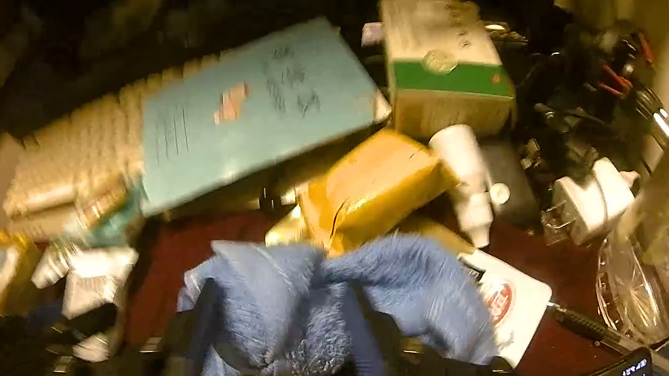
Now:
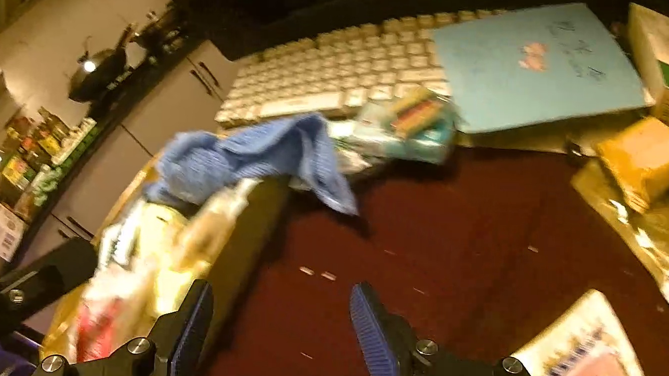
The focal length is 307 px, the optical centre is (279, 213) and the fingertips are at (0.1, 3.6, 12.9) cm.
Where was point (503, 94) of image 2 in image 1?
[187, 160]
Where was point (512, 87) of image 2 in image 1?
[198, 149]
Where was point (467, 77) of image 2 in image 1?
[159, 148]
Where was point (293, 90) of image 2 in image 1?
[47, 177]
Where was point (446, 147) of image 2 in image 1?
[129, 230]
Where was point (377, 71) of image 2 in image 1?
[102, 150]
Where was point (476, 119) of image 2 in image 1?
[155, 195]
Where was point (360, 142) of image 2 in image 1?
[71, 235]
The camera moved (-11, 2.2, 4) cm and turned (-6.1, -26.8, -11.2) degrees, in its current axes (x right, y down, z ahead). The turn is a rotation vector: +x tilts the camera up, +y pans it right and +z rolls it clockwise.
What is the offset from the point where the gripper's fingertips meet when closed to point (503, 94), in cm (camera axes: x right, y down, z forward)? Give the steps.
Match in image 1: (187, 160)
Lens distortion: too large to triangulate
Depth ~ 15.5 cm
Right of the camera ~ 15.2 cm
Down from the camera ~ -8.1 cm
Offset = (right, down, depth) - fingertips = (15.2, -8.1, 15.5) - (0.1, 3.6, 12.9) = (15.1, -11.7, 2.6) cm
Between the fingers? no
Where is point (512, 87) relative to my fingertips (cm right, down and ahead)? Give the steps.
Match in image 1: (198, 149)
Lens distortion: too large to triangulate
Depth ~ 15.1 cm
Right of the camera ~ 15.9 cm
Down from the camera ~ -8.7 cm
Offset = (right, down, depth) - fingertips = (15.9, -8.7, 15.1) - (0.1, 3.6, 12.9) = (15.8, -12.3, 2.2) cm
Between the fingers? no
